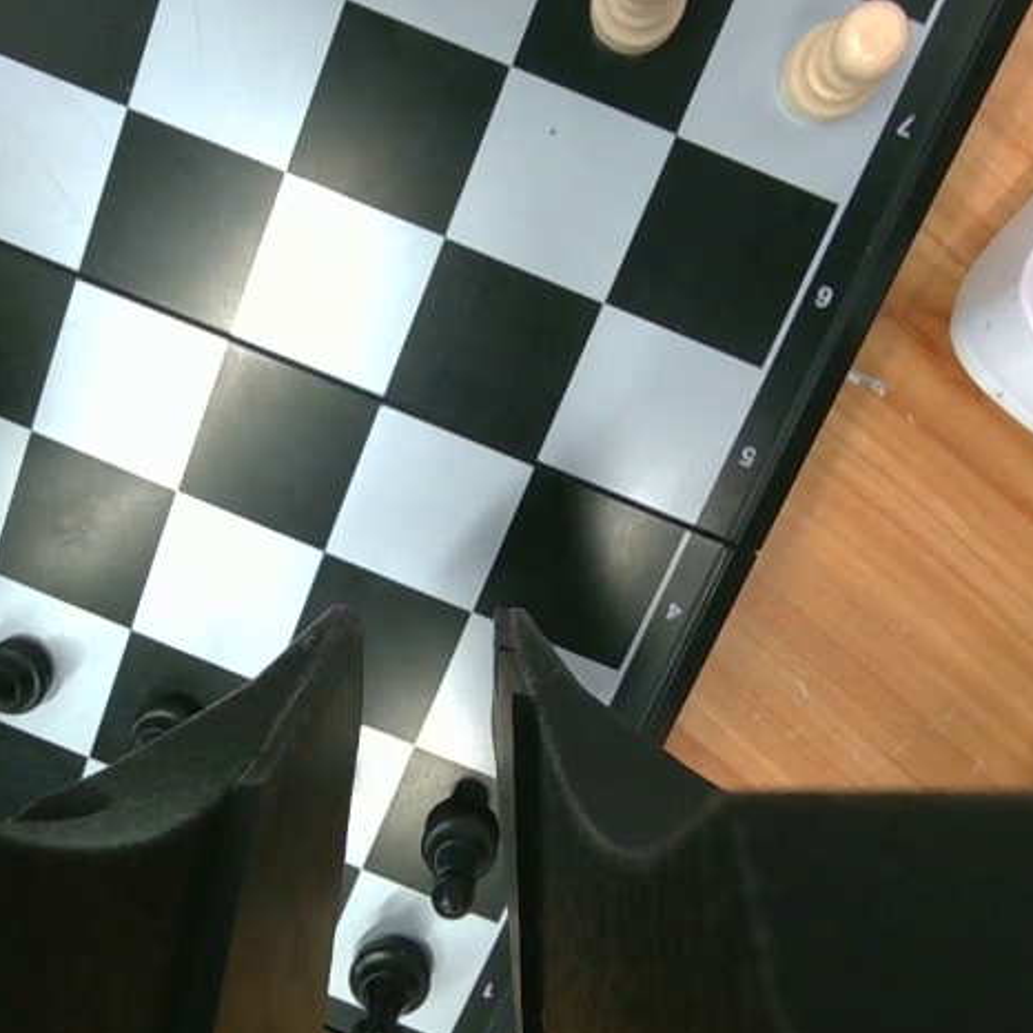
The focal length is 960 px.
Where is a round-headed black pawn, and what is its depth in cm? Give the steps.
Position in the image: (391, 972)
Endpoints: (351, 989), (428, 989)
Span in pixels = 428 - 351 = 77 px
Physical span ~ 1.6 cm
Distance from the camera = focal length * physical span / span in pixels = 960 * 1.6 / 77 = 19.9 cm
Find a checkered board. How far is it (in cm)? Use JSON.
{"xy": [338, 295], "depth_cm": 17.8}
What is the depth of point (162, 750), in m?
0.090
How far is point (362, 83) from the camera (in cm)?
17.0
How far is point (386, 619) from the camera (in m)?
0.191
